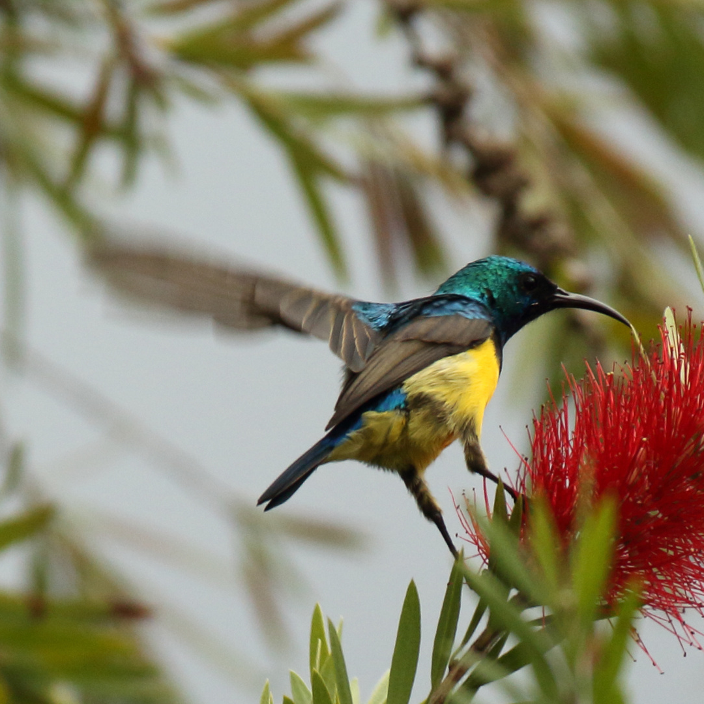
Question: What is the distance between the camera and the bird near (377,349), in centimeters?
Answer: Looks like 38.2 cm.

